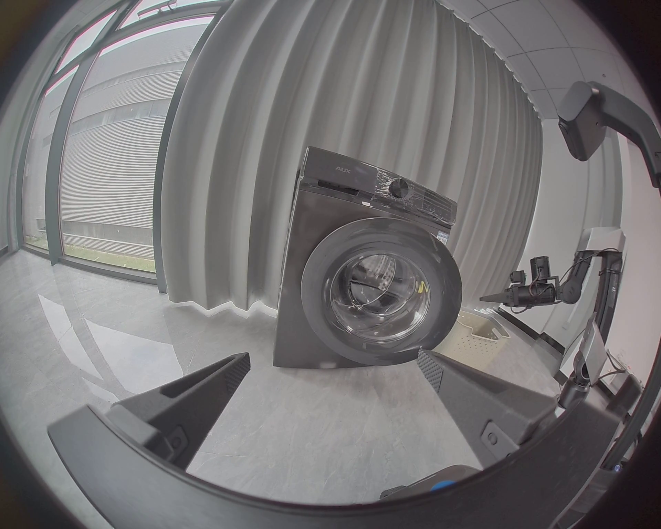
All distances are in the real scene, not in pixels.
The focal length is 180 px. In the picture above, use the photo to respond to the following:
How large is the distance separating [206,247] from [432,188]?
132.3cm

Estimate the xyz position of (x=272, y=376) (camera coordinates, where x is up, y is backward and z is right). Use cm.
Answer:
(-46.9, -65.0, -24.2)

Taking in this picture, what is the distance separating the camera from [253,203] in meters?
0.775

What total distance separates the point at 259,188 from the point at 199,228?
1.167 ft

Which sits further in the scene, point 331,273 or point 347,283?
point 347,283

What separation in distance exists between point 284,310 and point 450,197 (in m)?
1.251

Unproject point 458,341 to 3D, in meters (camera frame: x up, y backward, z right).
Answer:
(-0.379, -0.720, 0.628)

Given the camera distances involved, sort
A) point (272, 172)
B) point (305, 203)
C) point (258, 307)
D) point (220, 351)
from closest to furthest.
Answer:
point (305, 203) < point (220, 351) < point (272, 172) < point (258, 307)

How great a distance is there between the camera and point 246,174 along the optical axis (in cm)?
73.4

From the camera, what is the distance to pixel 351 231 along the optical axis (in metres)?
0.499

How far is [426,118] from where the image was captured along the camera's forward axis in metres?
0.787

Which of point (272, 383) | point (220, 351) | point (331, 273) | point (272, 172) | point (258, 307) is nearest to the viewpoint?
point (331, 273)

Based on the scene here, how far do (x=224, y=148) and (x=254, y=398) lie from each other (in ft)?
3.435

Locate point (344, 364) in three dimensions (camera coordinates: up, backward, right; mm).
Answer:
(-463, -755, 65)

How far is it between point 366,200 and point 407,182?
15.9cm

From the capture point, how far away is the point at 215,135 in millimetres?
603

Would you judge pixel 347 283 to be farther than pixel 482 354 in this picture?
No

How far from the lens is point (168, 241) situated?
0.719 meters

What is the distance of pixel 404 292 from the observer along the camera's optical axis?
654 mm

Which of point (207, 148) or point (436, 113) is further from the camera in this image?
point (436, 113)

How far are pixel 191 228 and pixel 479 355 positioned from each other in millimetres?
1626

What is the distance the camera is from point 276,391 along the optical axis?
1.937 ft

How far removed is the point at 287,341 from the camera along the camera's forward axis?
0.640 m
